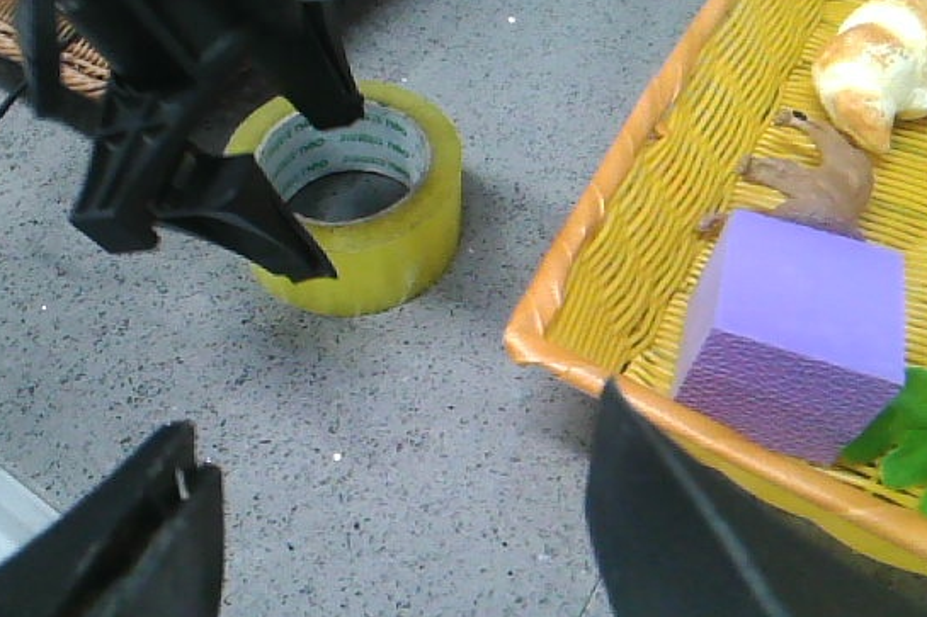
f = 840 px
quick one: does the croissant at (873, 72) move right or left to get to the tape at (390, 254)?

left

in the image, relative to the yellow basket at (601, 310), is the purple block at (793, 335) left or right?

right

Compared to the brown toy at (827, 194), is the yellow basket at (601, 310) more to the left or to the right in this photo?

left

